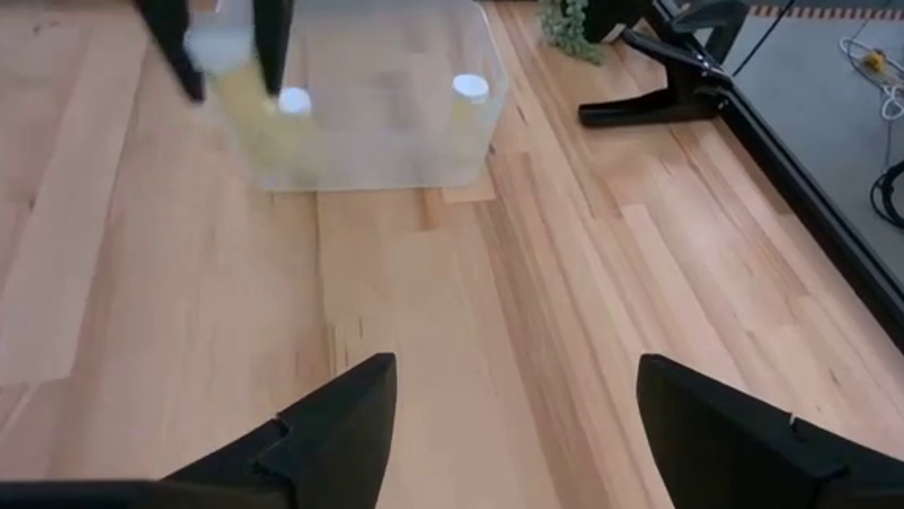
Question: For this frame, decide whether the end effector is aligned with the white cap at x=470, y=84 to within 50 mm. Format: JSON
Answer: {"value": false}

Question: How deep is the white cap at x=470, y=84 relative to the fingertips, in the gripper's pointing direction? In millimetres, please. Format: JSON
Answer: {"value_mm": 298}

